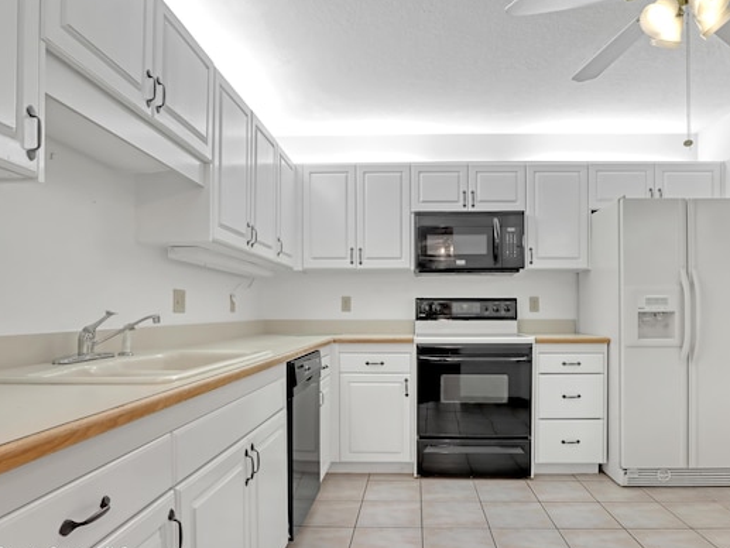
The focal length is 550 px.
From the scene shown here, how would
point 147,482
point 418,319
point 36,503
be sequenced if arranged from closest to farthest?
1. point 36,503
2. point 147,482
3. point 418,319

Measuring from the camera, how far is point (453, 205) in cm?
390

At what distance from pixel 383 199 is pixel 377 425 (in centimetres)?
156

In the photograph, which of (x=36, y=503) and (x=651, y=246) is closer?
(x=36, y=503)

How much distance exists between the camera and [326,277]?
4236 millimetres

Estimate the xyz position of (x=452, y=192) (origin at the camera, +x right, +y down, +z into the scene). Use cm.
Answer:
(63, -58, 390)

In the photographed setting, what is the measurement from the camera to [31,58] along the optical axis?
119cm

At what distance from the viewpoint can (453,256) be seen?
3871mm

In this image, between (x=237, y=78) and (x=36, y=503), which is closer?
(x=36, y=503)

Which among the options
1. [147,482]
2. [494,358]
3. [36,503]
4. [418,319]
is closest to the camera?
[36,503]

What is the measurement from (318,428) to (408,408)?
762 millimetres

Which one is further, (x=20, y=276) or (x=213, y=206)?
(x=213, y=206)

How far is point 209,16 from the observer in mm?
2593

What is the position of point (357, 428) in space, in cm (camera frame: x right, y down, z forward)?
(-4, 100, 355)

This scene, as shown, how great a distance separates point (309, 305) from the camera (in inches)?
166

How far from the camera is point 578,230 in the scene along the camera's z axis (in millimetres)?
3843

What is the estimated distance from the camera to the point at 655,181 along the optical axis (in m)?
3.84

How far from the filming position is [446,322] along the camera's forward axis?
4.05 meters

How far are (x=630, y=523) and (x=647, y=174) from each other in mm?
2387

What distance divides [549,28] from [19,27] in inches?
92.3

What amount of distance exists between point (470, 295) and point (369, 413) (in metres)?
1.22

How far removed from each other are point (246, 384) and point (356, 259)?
87.1 inches

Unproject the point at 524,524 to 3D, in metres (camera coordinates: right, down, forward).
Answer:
(0.79, 1.25, 2.68)
